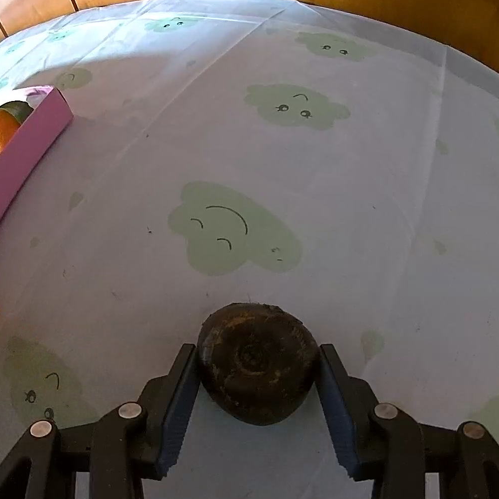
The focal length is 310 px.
the on-screen vertical direction for getting the tray located at (12, 180) to the dark brown round fruit located at (257, 361) is down
In this photo, the way the dark brown round fruit located at (257, 361) must go, left or right, to reach the tray located at (12, 180) is left.
the tray located at (12, 180) is the destination; in depth from the camera, the dark brown round fruit located at (257, 361) goes farther
